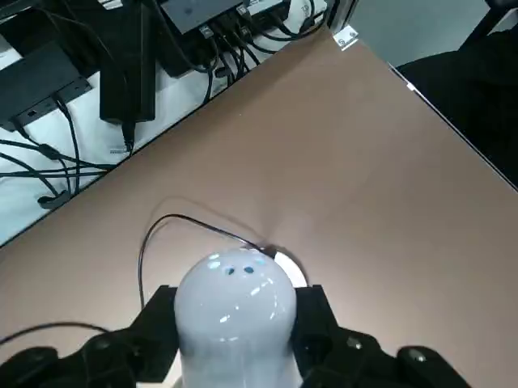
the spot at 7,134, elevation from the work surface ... 0.0 in
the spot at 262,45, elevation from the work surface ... 0.0 in
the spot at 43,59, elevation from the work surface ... 1.1 in
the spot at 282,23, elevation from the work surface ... 0.8 in
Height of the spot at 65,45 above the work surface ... 1.3 in
